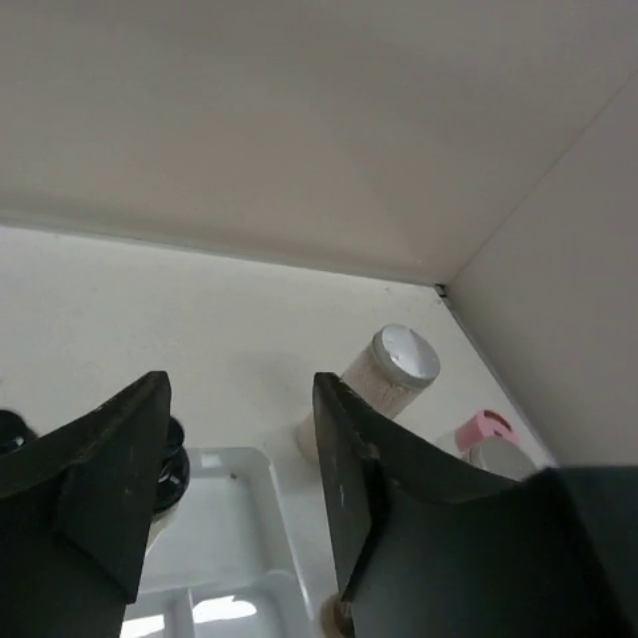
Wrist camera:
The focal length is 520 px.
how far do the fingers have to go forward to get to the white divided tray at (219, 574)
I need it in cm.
1.9
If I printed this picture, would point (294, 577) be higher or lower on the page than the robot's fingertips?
lower
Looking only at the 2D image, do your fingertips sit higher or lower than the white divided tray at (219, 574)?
higher
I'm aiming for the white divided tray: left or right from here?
left
